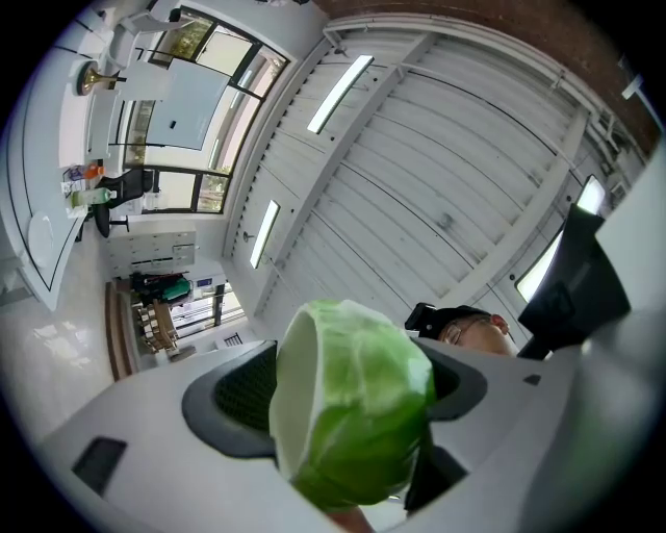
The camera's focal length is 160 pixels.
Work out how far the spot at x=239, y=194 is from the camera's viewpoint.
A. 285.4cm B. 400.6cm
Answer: A
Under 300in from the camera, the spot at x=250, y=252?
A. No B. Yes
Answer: B
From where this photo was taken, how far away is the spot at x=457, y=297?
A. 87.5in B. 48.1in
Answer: B
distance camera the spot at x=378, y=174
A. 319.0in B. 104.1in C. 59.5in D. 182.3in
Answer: C
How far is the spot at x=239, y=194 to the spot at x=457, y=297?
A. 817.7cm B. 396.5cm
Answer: B
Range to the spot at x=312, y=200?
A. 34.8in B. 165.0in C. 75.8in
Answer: C
